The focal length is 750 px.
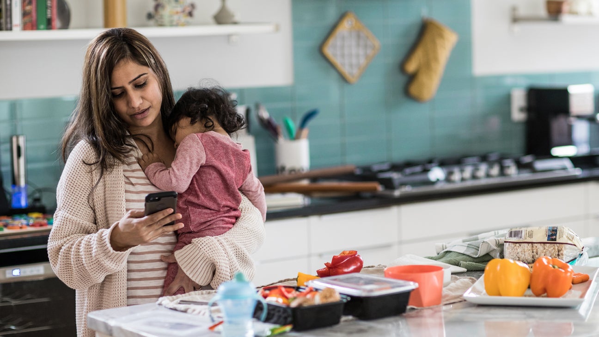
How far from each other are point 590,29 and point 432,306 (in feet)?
12.2

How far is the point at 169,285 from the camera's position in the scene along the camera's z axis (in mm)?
1968

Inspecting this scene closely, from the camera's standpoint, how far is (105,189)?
1948 mm

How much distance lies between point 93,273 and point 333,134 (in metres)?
2.22

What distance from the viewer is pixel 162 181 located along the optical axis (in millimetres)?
1970

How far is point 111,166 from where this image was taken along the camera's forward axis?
196cm

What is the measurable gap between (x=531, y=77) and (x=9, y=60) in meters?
2.98

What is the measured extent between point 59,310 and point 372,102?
6.61 feet

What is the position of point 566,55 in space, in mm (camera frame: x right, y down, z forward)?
(1667, -705, 4699)

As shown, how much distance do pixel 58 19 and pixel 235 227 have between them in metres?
1.48

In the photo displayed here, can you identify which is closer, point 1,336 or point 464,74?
point 1,336

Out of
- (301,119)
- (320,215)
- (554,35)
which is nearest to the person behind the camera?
(320,215)

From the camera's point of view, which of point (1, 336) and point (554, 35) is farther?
point (554, 35)

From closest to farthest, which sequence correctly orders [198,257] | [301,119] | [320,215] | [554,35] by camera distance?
[198,257], [320,215], [301,119], [554,35]

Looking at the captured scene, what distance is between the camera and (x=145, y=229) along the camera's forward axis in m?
1.75

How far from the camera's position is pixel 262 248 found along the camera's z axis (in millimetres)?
3107

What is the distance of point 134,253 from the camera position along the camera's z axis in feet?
6.48

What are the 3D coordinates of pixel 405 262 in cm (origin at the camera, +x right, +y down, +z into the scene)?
(27, 23, 189)

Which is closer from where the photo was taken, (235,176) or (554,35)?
(235,176)

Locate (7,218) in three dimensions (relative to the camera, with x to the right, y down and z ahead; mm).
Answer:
(-1147, 197, 2963)

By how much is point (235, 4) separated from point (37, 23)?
3.27 ft

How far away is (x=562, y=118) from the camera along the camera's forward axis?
441cm

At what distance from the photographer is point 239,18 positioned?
363cm
